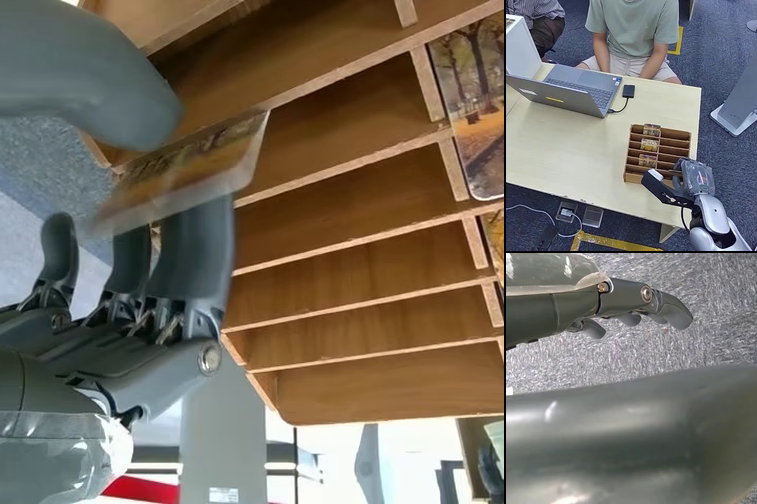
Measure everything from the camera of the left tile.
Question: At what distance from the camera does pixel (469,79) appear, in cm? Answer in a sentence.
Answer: Pixel (469,79) lies at roughly 11.2 cm from the camera.

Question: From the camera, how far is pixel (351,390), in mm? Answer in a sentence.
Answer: The depth of pixel (351,390) is 186 mm.

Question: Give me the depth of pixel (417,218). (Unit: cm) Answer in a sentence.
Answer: Pixel (417,218) has a depth from the camera of 13.2 cm.

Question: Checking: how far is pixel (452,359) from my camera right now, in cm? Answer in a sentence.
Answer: Measured from the camera, pixel (452,359) is 17.7 cm away.

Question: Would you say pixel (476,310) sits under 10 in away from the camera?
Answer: Yes

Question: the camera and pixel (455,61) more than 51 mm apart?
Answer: Yes

